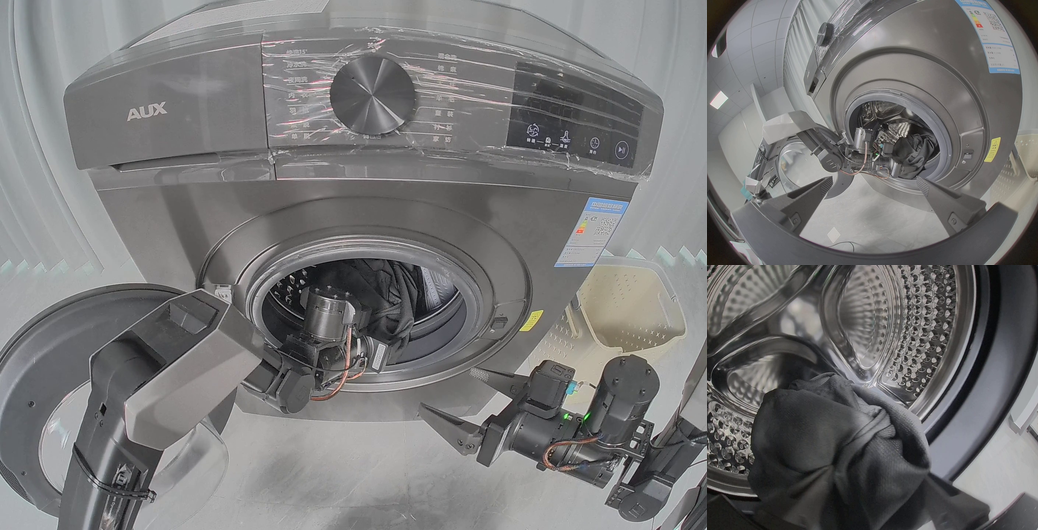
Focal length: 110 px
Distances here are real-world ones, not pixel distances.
Euclidean distance pixel column 936, row 413 to pixel column 876, row 351:
27.8 cm
Euclidean distance pixel column 842, row 366 to pixel column 950, row 449:
26.9 cm
Euclidean distance pixel column 901, row 316 to pixel column 940, row 377:
24.1 cm
camera depth of pixel column 885, row 356:
33.9 cm
